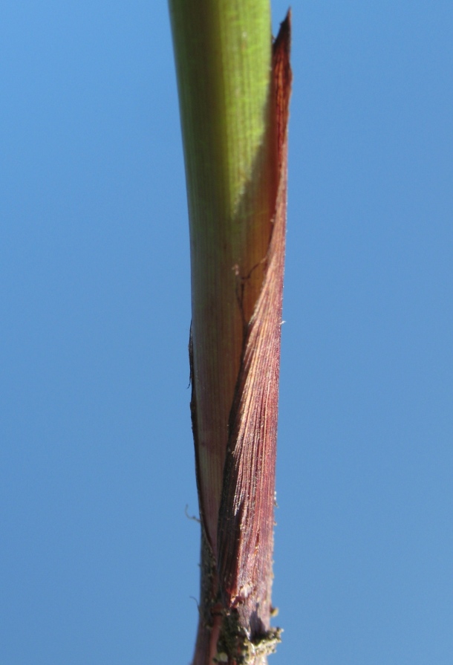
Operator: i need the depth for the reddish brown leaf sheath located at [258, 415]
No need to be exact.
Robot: 0.05 metres
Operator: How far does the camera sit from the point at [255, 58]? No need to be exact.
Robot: 0.04 metres
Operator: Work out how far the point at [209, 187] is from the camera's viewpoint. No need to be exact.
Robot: 0.05 metres
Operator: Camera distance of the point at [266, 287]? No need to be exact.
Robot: 0.05 metres
